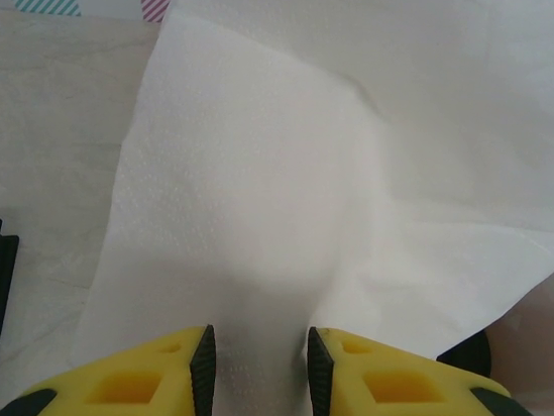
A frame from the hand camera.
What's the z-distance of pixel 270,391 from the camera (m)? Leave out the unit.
0.093
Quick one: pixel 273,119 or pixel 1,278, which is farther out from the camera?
pixel 1,278
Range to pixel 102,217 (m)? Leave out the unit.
0.408
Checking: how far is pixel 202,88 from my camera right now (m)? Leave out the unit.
0.104
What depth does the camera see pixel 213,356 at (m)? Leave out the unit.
0.088
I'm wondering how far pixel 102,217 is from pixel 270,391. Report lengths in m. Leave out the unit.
0.366
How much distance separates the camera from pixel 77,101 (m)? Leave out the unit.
0.474
